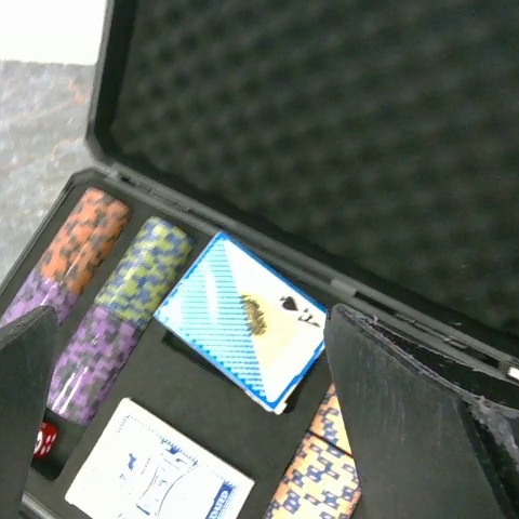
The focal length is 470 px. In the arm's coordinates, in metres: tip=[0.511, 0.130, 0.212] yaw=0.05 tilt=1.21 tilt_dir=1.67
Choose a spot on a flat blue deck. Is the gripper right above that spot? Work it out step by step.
Flat blue deck: at (156, 476)
Where the gripper would land: (220, 360)
Error right in the image ~ -0.039 m
Error up in the image ~ -0.065 m
Image right, in the arm's axes = (cos(yaw), sin(yaw)) = (cos(0.05), sin(0.05)) = (0.999, 0.050)
Image up, in the arm's axes = (-sin(yaw), cos(yaw)) = (-0.050, 0.999)
Move = error right * image right + error up * image up = -0.039 * (0.999, 0.050) + (-0.065) * (-0.050, 0.999) = (-0.036, -0.067) m
Goal = tip + move = (0.511, 0.130) + (-0.036, -0.067) = (0.475, 0.063) m
Distance to move = sqrt((-0.036)**2 + (-0.067)**2) = 0.076 m
Lined up (within 0.02 m)? 0.076 >= 0.02, so no
